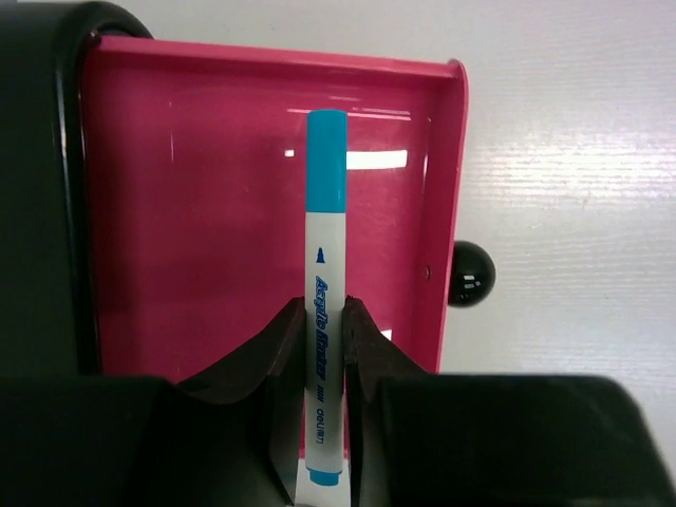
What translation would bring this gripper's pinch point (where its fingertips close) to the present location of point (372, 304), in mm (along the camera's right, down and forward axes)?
(21, 6, 47)

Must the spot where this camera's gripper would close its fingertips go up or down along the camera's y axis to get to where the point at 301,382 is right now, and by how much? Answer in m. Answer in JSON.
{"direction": "down", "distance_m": 0.018}

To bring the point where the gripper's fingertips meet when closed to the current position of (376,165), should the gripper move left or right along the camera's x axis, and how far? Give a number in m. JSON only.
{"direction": "right", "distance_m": 0.022}

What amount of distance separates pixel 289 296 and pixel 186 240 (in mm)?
53

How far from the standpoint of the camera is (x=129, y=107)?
16.0 cm

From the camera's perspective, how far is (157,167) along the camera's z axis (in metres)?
0.17

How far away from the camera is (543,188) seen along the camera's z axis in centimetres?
28.0

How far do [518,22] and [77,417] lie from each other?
314 mm

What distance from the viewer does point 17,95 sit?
13.4cm

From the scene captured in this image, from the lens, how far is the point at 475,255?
0.18 meters

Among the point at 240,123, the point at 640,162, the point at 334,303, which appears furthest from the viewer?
the point at 640,162

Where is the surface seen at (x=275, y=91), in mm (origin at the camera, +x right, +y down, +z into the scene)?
(-28, -68, 173)

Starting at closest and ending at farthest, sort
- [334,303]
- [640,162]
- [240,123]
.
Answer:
[334,303] → [240,123] → [640,162]

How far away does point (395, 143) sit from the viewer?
183 mm

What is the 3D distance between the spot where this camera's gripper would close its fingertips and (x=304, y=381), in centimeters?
3.2

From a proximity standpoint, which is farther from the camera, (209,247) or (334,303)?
(209,247)

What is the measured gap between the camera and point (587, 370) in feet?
0.97

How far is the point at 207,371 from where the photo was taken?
0.266 ft

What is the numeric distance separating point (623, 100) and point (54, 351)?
33.4cm

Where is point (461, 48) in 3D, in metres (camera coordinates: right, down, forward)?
(0.079, -0.137, 0.273)

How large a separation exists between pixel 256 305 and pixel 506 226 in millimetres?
187

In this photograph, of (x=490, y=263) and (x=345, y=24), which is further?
(x=345, y=24)

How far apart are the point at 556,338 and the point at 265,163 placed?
0.24 m

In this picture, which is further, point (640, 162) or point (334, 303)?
point (640, 162)

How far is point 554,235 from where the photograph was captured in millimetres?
284

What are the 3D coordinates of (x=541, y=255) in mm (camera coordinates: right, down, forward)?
(139, 1, 287)

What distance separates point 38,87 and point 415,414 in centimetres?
15.9
